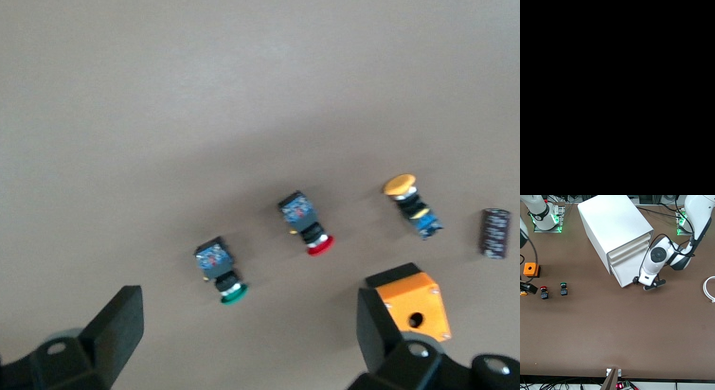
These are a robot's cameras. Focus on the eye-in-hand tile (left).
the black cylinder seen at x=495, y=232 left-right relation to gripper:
Right.
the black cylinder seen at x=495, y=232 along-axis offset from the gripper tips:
30 cm.
